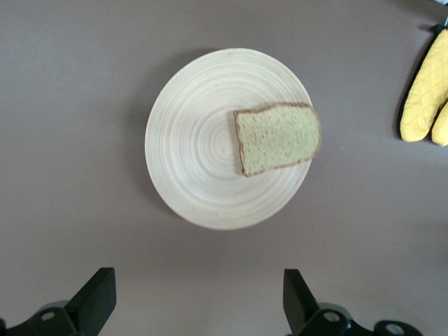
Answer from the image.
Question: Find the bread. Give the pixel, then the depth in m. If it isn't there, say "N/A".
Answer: (x=277, y=137), 0.497 meters

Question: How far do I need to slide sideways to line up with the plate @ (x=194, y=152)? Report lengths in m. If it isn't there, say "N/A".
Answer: left 0.030 meters

